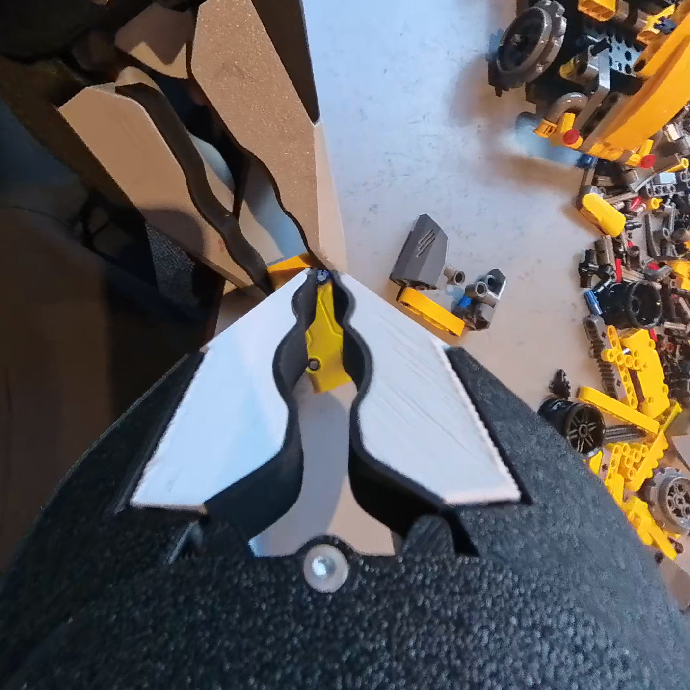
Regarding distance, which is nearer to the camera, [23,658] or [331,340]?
[23,658]

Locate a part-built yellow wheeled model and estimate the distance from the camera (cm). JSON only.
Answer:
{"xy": [612, 13], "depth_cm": 20.7}

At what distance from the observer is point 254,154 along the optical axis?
12.3cm

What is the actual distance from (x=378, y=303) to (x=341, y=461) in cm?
10.0

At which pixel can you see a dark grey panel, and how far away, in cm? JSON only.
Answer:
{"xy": [420, 252], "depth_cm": 18.9}

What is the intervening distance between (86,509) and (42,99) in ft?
0.406

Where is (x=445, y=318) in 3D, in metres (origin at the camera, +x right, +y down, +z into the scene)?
(0.051, -0.015, 0.203)

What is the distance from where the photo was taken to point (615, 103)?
0.662 ft

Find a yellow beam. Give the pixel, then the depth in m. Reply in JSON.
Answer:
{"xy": [433, 313], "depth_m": 0.200}

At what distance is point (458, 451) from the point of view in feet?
0.246

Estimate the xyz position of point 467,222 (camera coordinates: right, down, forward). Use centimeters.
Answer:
(6.8, -6.9, 21.7)

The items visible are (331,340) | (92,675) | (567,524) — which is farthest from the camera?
(331,340)

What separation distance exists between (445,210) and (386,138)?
49 mm

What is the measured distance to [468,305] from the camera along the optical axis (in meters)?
0.203

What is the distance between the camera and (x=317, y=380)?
0.531 ft

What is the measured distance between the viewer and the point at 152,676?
45mm

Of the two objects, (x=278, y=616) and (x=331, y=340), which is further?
(x=331, y=340)

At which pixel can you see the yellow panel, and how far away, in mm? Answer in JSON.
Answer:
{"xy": [324, 341], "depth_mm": 160}

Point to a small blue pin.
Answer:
(320, 276)

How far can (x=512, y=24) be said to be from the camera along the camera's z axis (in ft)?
0.677

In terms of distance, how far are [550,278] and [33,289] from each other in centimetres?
31.2

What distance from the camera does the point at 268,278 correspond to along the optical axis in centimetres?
16.0
